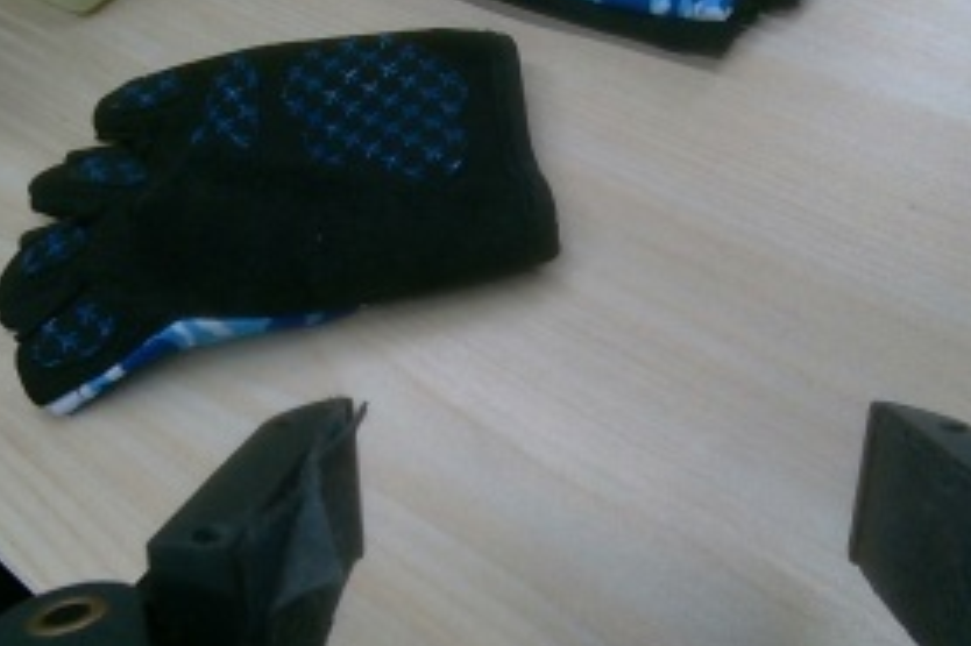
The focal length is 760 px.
The length of the glove located at (312,183) is about 123 millimeters.
